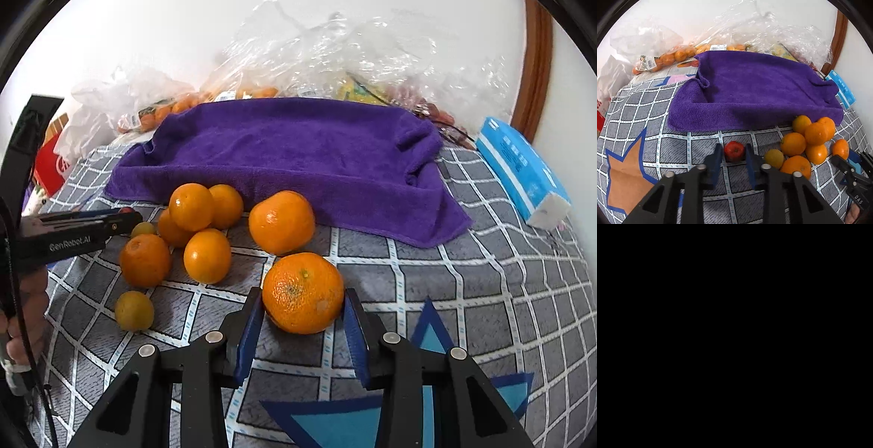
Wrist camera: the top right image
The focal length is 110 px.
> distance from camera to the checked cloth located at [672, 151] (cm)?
Roughly 11 cm.
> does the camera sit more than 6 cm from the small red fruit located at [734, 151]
Yes.
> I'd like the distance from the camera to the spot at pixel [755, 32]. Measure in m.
0.26 m, roughly.
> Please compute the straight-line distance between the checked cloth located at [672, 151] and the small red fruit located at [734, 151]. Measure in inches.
approx 3 in
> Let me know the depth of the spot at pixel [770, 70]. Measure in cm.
25 cm or so.
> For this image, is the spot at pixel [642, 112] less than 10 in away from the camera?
Yes.
